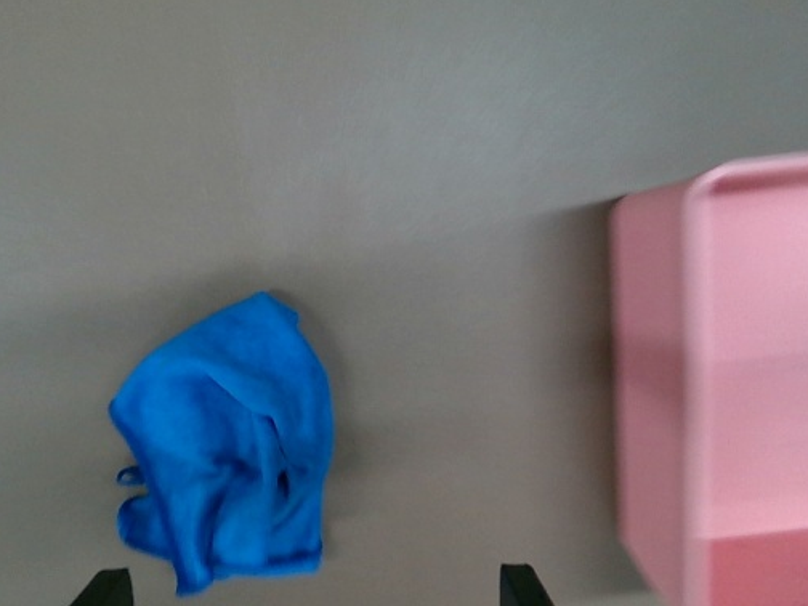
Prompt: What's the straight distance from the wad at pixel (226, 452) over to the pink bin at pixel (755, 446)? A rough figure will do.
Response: 31 cm.

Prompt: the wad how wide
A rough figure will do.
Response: 11 cm.

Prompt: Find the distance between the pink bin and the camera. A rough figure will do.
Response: 37 cm.

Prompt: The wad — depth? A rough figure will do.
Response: 33 cm.

